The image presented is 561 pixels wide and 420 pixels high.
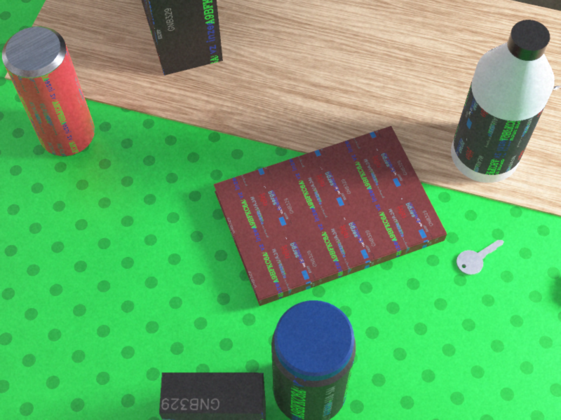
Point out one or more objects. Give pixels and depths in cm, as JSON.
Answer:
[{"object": "can", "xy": [49, 89], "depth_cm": 75.0}, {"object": "jar", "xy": [312, 360], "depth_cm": 61.5}]

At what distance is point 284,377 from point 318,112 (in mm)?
316

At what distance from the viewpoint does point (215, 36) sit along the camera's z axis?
857 mm

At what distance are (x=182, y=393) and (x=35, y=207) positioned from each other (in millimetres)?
266

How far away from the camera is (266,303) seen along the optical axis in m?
0.774

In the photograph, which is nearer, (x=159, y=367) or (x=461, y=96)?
(x=159, y=367)

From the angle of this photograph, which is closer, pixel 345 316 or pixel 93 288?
pixel 345 316

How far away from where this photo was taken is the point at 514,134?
755 millimetres

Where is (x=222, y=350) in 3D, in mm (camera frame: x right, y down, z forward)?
(-49, 119, 759)

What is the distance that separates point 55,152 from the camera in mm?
839

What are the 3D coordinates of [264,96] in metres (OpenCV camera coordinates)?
(-0.016, -0.111, 0.874)

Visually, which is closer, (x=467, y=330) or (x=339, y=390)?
(x=339, y=390)

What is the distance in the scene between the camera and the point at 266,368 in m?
0.751

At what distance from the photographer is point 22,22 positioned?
0.922m

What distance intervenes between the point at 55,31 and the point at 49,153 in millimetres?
141

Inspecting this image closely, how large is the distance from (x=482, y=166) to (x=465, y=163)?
0.018m

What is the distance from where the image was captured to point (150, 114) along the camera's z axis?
2.845 feet

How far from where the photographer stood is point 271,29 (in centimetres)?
91.3
